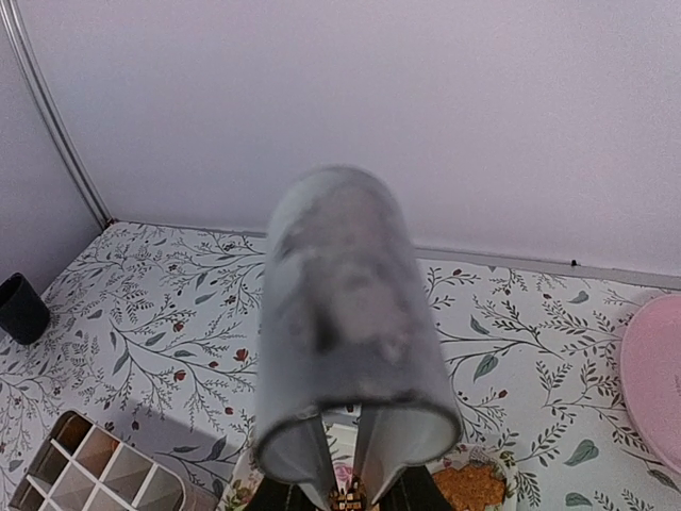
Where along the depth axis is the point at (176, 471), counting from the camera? ~263 millimetres
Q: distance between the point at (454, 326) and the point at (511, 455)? ~137 millimetres
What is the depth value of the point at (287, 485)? ~64 millimetres
